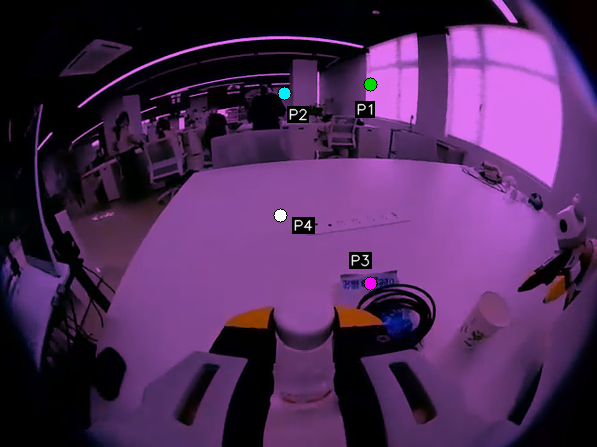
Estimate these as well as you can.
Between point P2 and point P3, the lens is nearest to point P3.
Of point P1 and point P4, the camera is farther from point P1.
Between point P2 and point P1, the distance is 280 centimeters.
